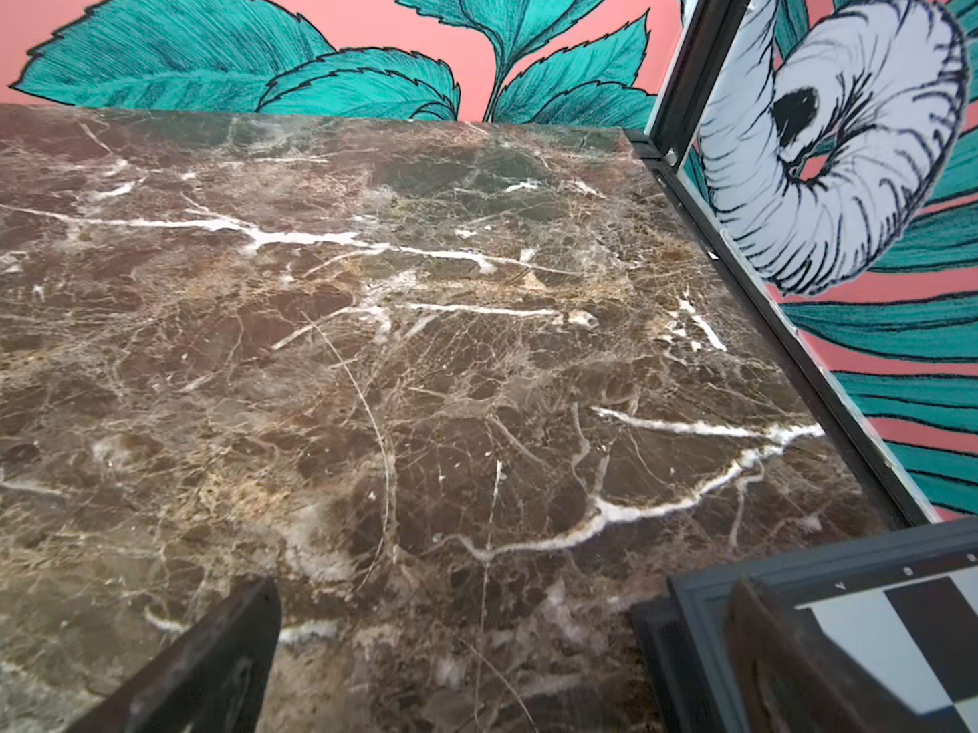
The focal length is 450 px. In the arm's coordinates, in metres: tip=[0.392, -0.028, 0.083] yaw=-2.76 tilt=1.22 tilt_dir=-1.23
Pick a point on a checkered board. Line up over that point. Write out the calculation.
Checkered board: at (946, 647)
Where the gripper would land: (473, 672)
Error right in the picture ~ 0.138 m
Error up in the picture ~ 0.001 m
Picture right, in the arm's axes = (cos(yaw), sin(yaw)) = (cos(-2.76), sin(-2.76)) = (-0.928, -0.372)
Picture up, in the arm's axes = (-sin(yaw), cos(yaw)) = (0.372, -0.928)
Move = error right * picture right + error up * picture up = 0.138 * (-0.928, -0.372) + 0.001 * (0.372, -0.928) = (-0.128, -0.052) m
Goal = tip + move = (0.392, -0.028) + (-0.128, -0.052) = (0.264, -0.080) m
Length of the move = sqrt((-0.128)**2 + (-0.052)**2) = 0.138 m
Lined up to begin with (within 0.02 m)? 0.138 >= 0.02, so no
